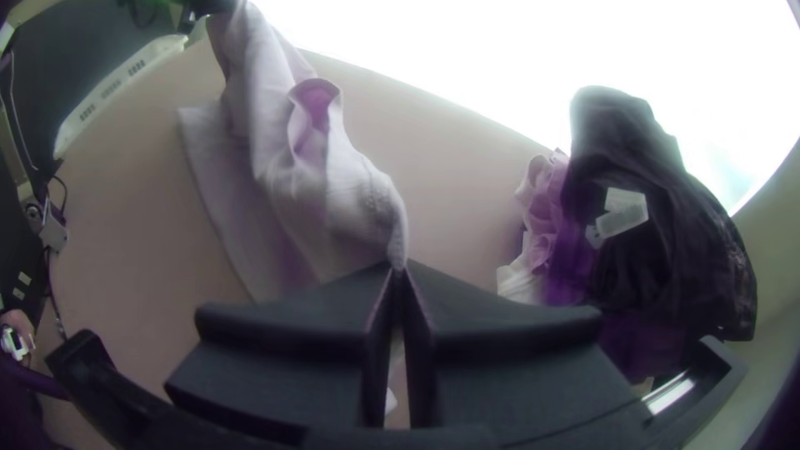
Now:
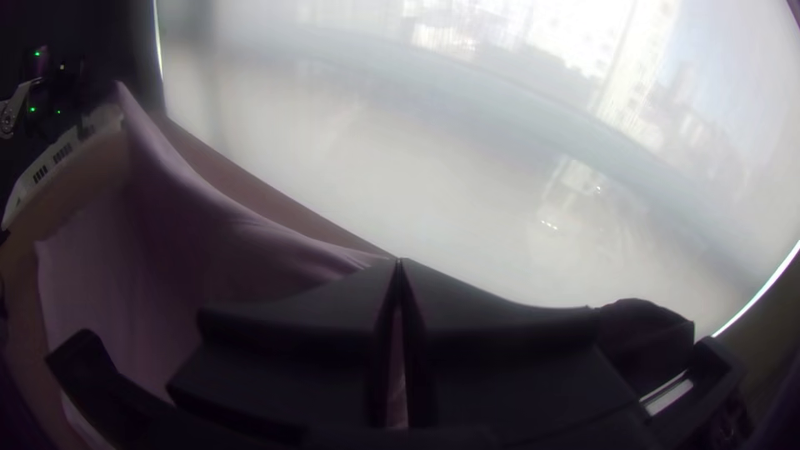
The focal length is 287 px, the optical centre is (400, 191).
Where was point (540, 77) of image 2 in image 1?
out of view
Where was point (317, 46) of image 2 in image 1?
out of view
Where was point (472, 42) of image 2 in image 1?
out of view
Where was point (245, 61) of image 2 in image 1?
out of view
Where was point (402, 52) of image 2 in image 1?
out of view
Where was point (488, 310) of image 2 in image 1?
on the gripper
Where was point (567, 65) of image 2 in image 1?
out of view
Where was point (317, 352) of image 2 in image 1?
on the gripper
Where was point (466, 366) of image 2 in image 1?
on the gripper
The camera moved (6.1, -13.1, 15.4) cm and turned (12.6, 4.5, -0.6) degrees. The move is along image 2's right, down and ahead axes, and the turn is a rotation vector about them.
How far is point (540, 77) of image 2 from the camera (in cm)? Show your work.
In image 1: out of view, so can't triangulate
Depth ≈ 29.4 cm
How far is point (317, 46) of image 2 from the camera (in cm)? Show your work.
In image 1: out of view, so can't triangulate
Depth ≈ 41.1 cm
